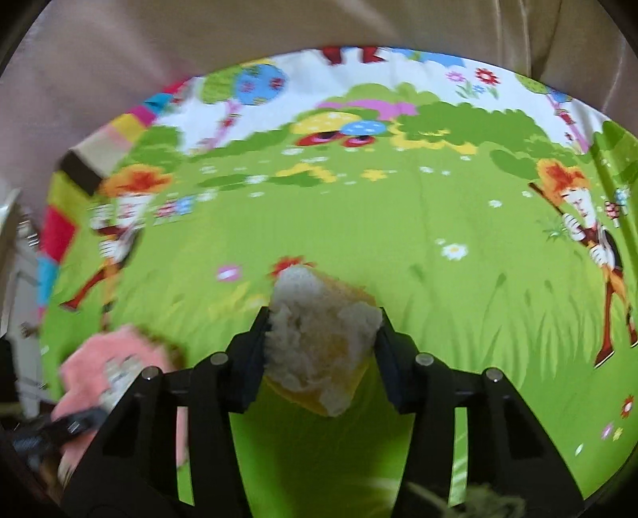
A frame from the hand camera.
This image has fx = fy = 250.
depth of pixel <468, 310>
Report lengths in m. 0.146 metres from the camera.
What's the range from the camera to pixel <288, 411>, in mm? Depth: 134 millimetres.
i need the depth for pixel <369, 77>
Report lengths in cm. Somewhere near 31.5 centimetres.
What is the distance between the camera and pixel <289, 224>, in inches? About 8.4 inches from the camera.
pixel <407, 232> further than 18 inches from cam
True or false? False
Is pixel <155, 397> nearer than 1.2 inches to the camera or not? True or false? False
